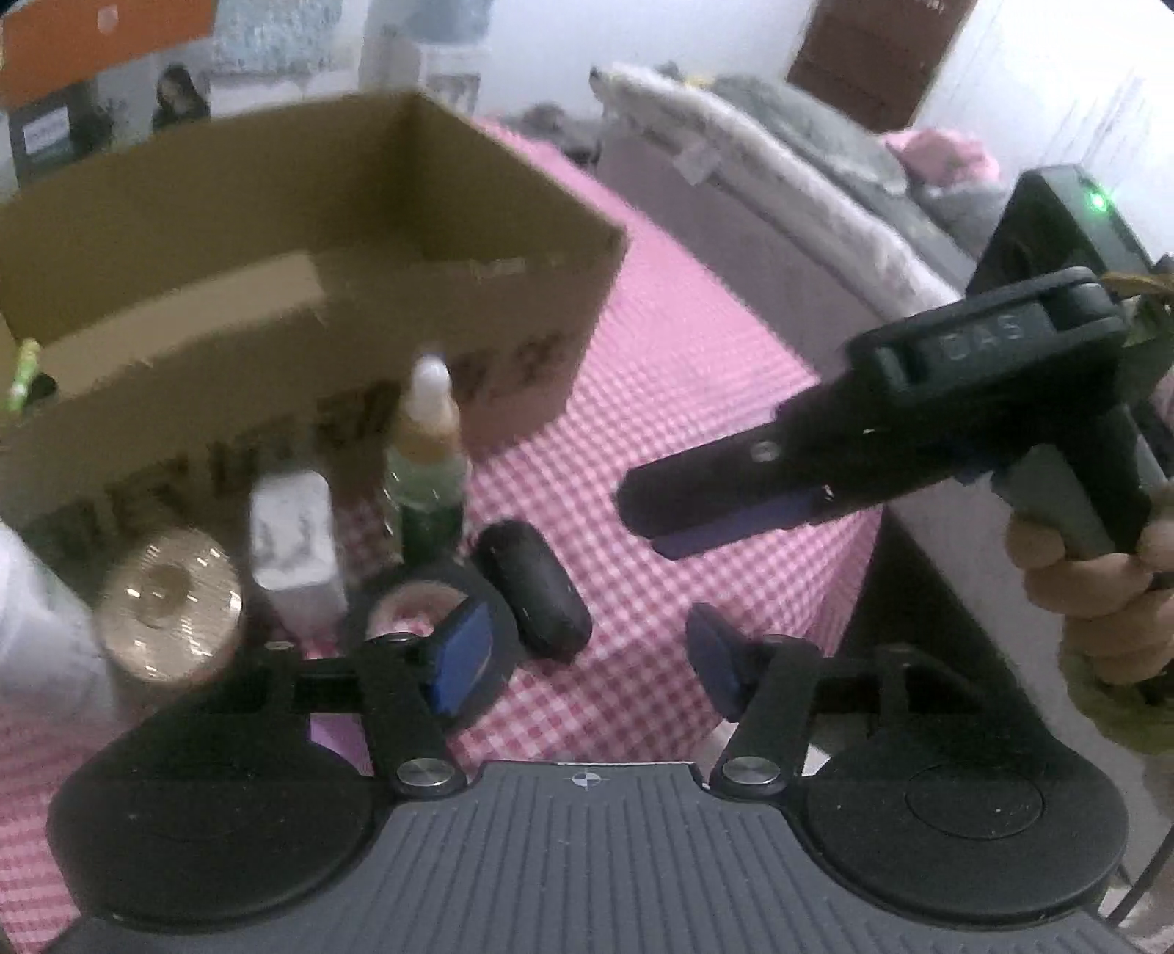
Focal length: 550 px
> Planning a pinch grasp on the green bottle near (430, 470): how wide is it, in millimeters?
The span of the green bottle near (430, 470) from edge to edge is 28mm.
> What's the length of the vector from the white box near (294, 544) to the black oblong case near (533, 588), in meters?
The distance from the white box near (294, 544) to the black oblong case near (533, 588) is 0.078m.
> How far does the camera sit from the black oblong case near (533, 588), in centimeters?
The estimated depth of the black oblong case near (533, 588) from the camera is 16.2cm.
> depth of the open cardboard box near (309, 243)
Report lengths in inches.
The open cardboard box near (309, 243) lies at roughly 11.9in from the camera.
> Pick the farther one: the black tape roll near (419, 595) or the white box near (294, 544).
Checking the black tape roll near (419, 595) against the white box near (294, 544), the farther from the camera turns out to be the black tape roll.
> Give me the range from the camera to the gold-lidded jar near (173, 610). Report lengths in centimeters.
From the viewpoint of this photo, the gold-lidded jar near (173, 610) is 13.4cm away.
